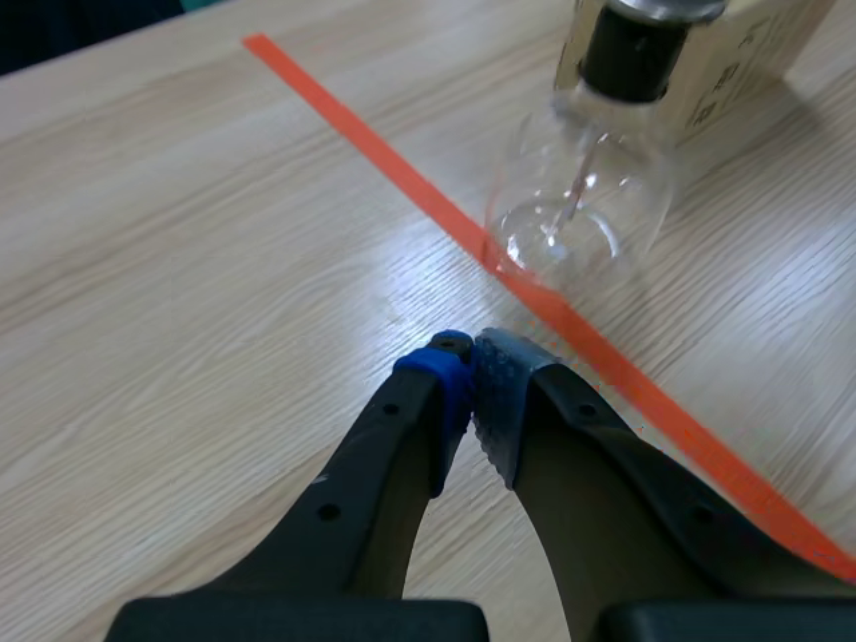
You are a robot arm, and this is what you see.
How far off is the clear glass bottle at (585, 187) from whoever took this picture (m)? 0.254 m
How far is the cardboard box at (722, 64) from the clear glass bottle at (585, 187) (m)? 0.157 m
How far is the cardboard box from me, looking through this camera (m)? 0.321 m
